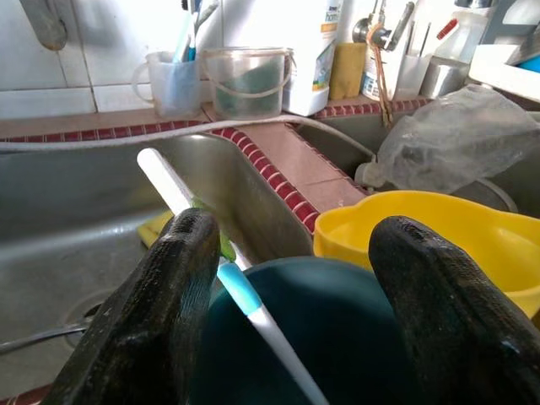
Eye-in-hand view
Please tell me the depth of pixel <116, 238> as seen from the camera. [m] 0.487 m
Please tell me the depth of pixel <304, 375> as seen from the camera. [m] 0.127 m
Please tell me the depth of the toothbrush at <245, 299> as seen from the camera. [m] 0.125 m
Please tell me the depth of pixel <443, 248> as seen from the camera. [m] 0.077 m
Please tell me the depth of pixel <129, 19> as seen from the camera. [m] 0.444 m
